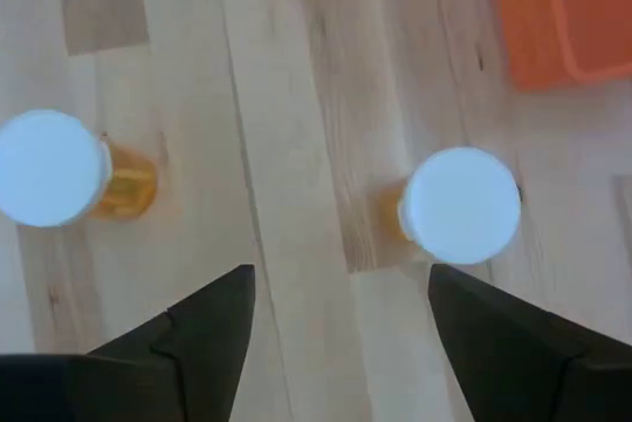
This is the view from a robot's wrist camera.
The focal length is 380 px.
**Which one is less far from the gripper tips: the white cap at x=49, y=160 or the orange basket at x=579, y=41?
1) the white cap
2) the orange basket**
1

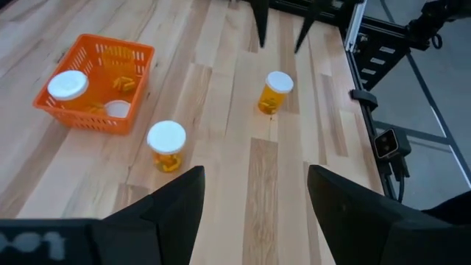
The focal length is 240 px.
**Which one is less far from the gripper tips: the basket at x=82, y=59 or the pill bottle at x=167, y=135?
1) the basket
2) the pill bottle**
2

